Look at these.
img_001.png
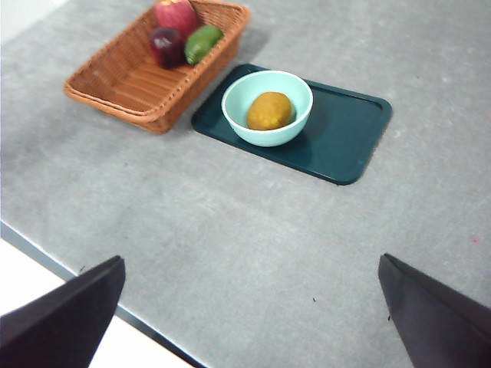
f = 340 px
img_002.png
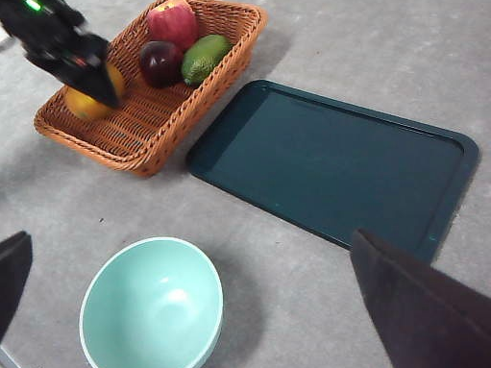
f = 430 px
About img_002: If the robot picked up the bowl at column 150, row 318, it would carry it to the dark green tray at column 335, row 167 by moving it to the right in the frame.
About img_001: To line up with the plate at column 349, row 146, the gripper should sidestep right.
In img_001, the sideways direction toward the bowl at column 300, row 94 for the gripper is right.
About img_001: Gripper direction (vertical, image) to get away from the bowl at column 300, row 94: down.
